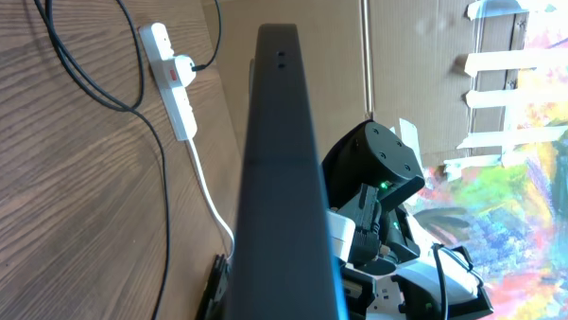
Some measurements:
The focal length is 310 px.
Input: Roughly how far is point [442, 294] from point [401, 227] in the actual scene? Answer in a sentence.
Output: The distance of point [442, 294] from point [401, 227] is about 13.9 cm.
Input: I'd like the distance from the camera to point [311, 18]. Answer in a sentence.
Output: From the lens, point [311, 18] is about 83.5 cm away.
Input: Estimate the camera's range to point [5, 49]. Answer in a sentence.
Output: The distance from the camera to point [5, 49] is 26.7 cm.
